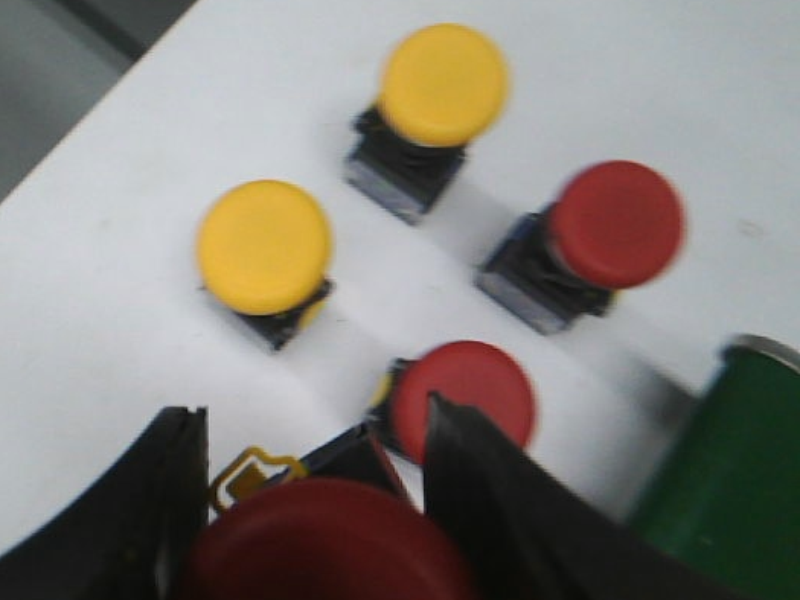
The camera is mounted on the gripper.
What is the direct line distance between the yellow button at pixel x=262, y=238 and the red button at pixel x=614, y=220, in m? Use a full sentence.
Measured in 3D, the distance from the yellow button at pixel x=262, y=238 to the red button at pixel x=614, y=220 is 0.098 metres.
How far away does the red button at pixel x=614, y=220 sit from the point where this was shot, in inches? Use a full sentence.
Seen from the camera, the red button at pixel x=614, y=220 lies at a depth of 8.3 inches.
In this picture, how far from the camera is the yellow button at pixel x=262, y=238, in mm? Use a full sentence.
From the lens, the yellow button at pixel x=262, y=238 is about 204 millimetres away.
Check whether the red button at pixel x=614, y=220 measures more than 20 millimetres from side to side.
Yep
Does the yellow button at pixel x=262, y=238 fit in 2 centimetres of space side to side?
Nope
